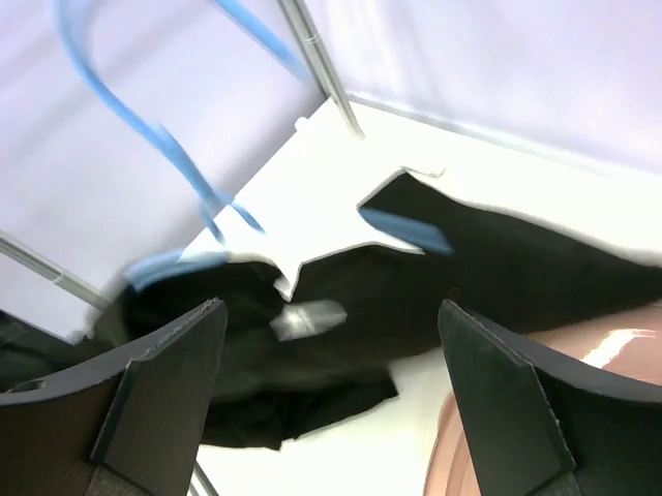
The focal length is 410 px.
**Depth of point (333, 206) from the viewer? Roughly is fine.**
I'd estimate 76 cm.

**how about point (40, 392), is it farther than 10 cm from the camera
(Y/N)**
N

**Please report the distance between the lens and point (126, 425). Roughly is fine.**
That's 8 cm.

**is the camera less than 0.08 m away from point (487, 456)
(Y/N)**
N

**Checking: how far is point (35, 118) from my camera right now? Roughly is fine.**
Its depth is about 62 cm.

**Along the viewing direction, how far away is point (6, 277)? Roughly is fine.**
Point (6, 277) sits about 69 cm away.

